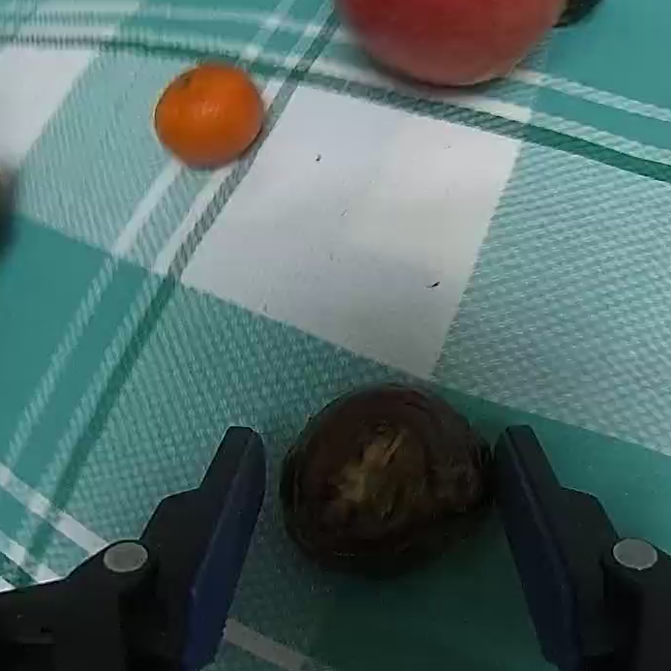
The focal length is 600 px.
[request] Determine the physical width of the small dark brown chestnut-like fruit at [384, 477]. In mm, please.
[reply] around 41 mm
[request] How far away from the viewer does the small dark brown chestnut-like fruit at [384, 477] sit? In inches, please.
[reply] around 4.1 in
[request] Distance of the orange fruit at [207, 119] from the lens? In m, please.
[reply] around 0.159 m
